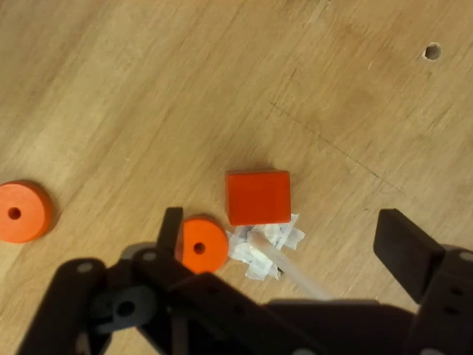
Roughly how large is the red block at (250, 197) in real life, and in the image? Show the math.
True size ≈ 3.4 cm
Opposite edges: (226, 198), (290, 197)
Apparent size = sqrt((290 - 226)^2 + (198 - 197)^2) = 64 px
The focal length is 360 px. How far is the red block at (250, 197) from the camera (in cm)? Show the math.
Distance from the camera = focal length * true size / apparent size = 360 * 3.4 / 64 = 19.1 cm
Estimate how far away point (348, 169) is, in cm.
22.6
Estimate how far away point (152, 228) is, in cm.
22.6
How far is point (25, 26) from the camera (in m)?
0.211
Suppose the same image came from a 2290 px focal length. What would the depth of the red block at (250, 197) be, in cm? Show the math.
Distance from the camera = focal length * true size / apparent size = 2290 * 3.4 / 64 = 121.7 cm
